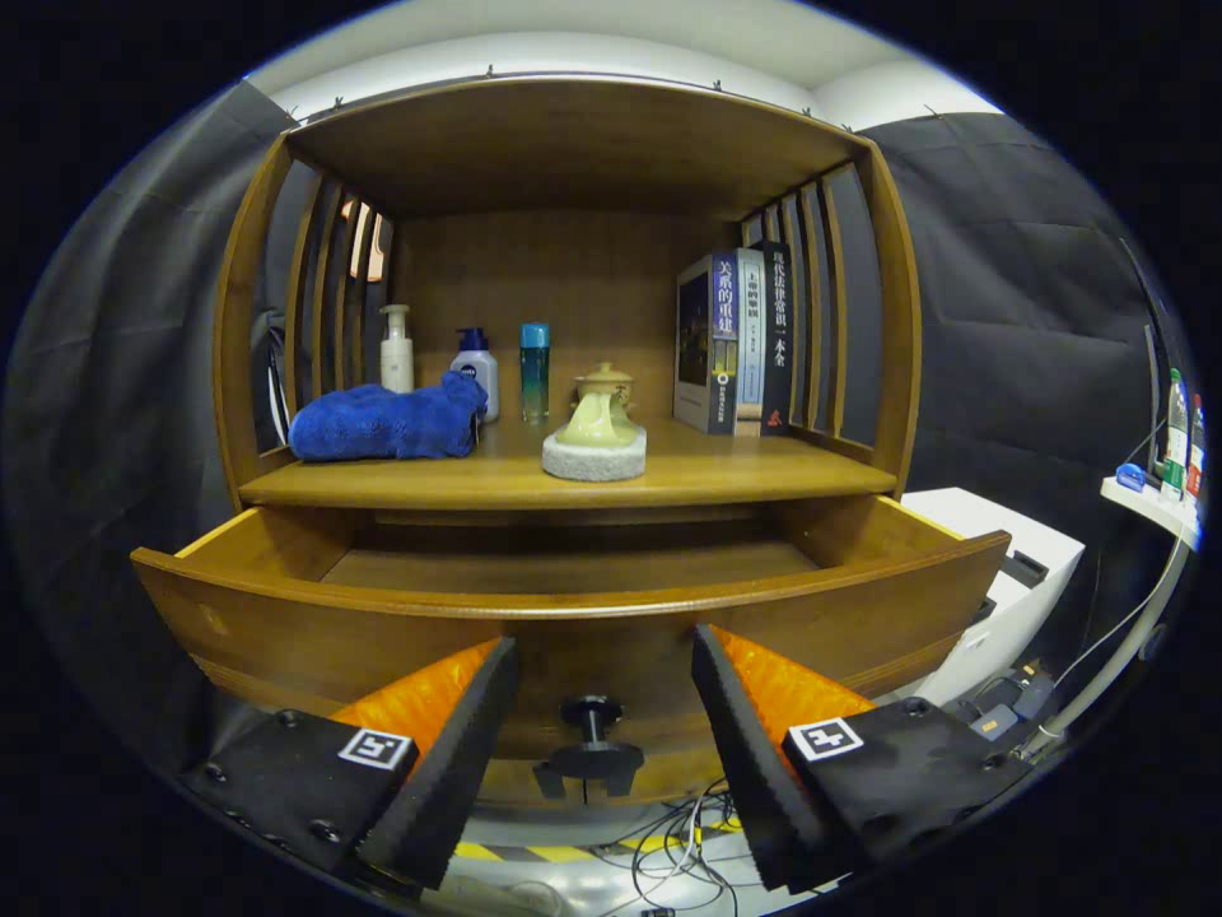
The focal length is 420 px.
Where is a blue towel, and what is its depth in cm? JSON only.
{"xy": [365, 422], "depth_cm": 30.4}
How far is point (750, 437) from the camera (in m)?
0.461
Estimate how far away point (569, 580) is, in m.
0.365
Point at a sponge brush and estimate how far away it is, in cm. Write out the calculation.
Position in the image: (581, 462)
Edges: (542, 457), (644, 454)
Span in pixels = sqrt((644 - 542)^2 + (457 - 454)^2) = 102 px
True span: about 7.2 cm
Depth = focal length * true span / span in pixels = 420 * 7.2 / 102 = 29.6 cm
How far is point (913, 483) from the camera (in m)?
1.021
